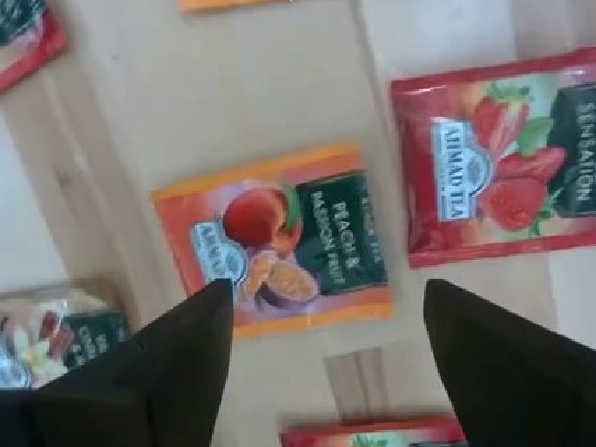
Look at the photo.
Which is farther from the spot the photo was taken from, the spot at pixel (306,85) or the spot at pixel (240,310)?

The spot at pixel (240,310).

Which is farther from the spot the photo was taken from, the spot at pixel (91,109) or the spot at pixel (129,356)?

The spot at pixel (91,109).

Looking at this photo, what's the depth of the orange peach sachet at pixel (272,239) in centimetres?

16.2 centimetres.

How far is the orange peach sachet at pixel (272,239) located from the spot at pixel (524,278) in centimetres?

8.9 centimetres.

